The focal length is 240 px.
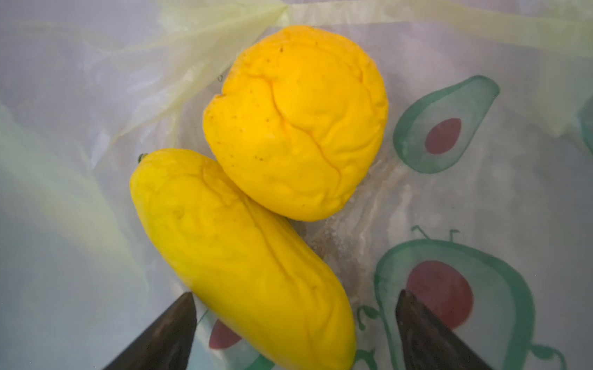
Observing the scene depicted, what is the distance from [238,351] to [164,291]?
5.3cm

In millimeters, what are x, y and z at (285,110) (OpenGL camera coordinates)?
(-4, 23, -77)

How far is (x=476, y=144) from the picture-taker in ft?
0.413

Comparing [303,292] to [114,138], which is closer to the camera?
[303,292]

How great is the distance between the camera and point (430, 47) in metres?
0.136

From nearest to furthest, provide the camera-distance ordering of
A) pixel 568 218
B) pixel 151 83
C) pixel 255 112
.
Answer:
1. pixel 255 112
2. pixel 568 218
3. pixel 151 83

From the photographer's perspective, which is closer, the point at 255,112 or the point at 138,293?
the point at 255,112

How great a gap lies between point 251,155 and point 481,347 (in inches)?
5.23

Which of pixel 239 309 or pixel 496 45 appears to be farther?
pixel 496 45

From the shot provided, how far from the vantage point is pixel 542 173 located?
0.120 meters

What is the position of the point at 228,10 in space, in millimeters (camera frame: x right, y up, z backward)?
(-48, 115, -158)

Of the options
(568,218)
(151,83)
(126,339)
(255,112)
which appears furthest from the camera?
(151,83)

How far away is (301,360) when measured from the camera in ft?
0.293

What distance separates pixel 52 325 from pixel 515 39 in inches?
12.30

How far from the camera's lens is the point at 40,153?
0.163 metres

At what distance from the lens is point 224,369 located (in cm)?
12.7

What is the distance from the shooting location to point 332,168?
0.085 m

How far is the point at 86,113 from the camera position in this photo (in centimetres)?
16.2

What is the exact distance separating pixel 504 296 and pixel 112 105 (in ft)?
0.830

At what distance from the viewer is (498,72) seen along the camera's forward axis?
12.9 centimetres

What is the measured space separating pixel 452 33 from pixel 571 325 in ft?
0.487

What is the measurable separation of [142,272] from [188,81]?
0.116 metres

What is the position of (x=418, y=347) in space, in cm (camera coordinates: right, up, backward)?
(4.1, -5.1, -8.3)
